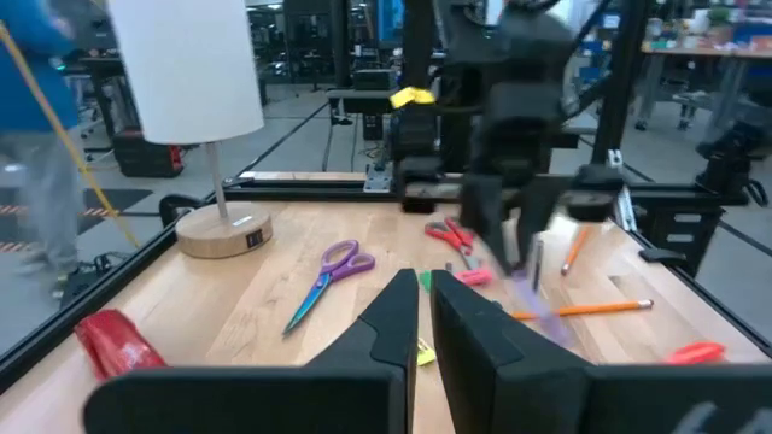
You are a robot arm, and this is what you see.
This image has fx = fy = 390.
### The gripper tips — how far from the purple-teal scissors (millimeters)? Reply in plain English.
About 439 mm straight-line.

